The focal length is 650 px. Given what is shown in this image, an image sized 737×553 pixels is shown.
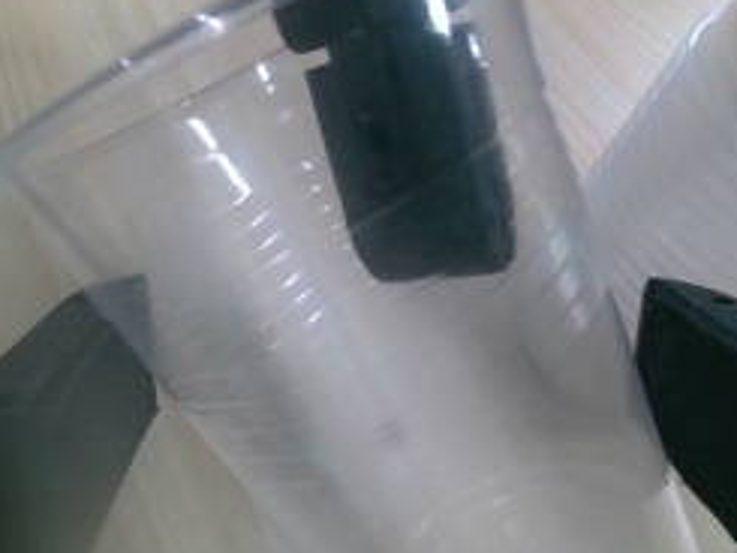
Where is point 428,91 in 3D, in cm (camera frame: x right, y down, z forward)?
(0.8, -2.5, 9.0)

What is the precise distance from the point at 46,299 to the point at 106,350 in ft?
0.368

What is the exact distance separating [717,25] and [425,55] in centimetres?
8.8

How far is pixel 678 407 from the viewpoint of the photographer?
0.093m

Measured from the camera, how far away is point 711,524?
0.180 metres

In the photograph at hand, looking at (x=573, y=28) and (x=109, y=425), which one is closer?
(x=109, y=425)

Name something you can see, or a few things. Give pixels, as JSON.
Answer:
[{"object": "cup", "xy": [302, 365]}]

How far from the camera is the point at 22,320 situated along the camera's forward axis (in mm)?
172

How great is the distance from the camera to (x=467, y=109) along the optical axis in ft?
0.304

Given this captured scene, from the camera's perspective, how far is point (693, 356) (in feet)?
0.291

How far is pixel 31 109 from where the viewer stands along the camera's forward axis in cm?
21.3

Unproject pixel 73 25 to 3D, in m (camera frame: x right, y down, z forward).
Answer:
(-0.111, -0.095, 0.239)

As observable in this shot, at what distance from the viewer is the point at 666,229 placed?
148mm

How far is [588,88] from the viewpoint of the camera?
28.0cm

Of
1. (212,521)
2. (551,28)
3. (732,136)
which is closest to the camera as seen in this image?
(732,136)

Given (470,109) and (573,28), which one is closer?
(470,109)

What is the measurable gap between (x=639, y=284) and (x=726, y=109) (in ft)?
0.147

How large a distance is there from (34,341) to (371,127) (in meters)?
0.052
